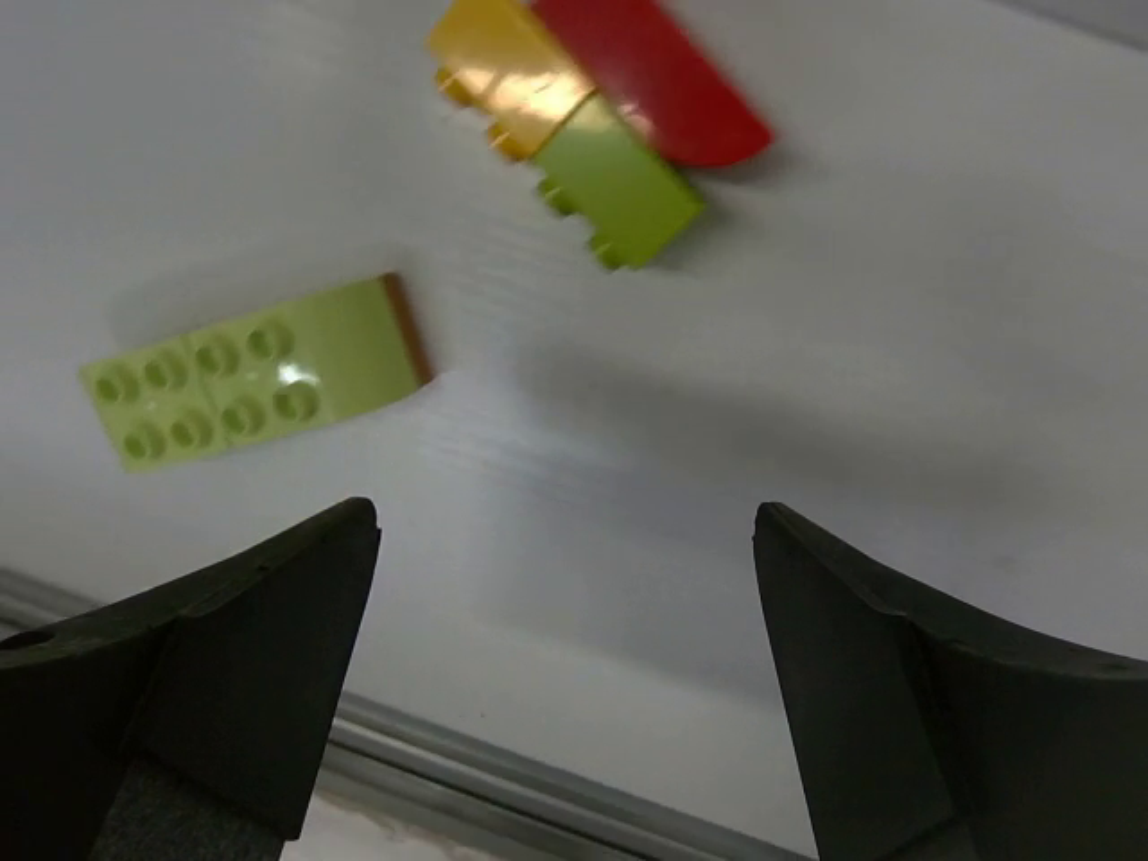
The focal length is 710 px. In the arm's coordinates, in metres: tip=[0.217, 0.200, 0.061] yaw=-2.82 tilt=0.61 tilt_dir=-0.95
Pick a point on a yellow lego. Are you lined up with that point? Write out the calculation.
Yellow lego: at (504, 63)
Where the gripper would land if lowered vertically: (605, 446)
Offset right in the picture ≈ -0.014 m
Offset up in the picture ≈ 0.090 m
Picture right, in the arm's axes = (cos(yaw), sin(yaw)) = (cos(-2.82), sin(-2.82)) = (-0.949, -0.316)
Picture up, in the arm's axes = (-sin(yaw), cos(yaw)) = (0.316, -0.949)
Move = offset right × picture right + offset up × picture up = -0.014 × (-0.949, -0.316) + 0.090 × (0.316, -0.949) = (0.042, -0.081) m
New position = tip + move = (0.217, 0.200) + (0.042, -0.081) = (0.259, 0.119) m
Length of the move = √(0.042² + (-0.081)²) = 0.091 m
Lined up (within 0.02 m)? 0.091 ≥ 0.02, so no
